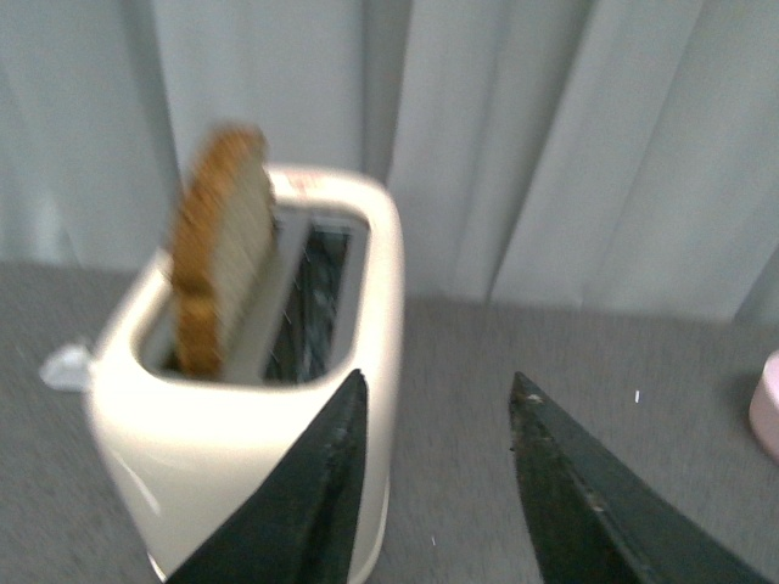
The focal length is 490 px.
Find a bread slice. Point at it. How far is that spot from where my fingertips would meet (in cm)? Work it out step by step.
Where the fingertips would meet: pixel (431, 401), depth ≈ 10.2 cm
Bread slice: pixel (219, 243), depth ≈ 16.8 cm
Ahead = object depth - fingertip depth = 16.8 - 10.2 = 6.6 cm
Right of the fingertips ≈ -6.8 cm
Down from the fingertips ≈ -4.1 cm
Straight-line distance = √(ahead² + right² + down²) = √(6.6² + (-6.8)² + (-4.1)²) = 10.3 cm
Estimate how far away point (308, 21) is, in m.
0.345
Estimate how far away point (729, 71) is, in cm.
35.8
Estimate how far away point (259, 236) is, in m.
0.219
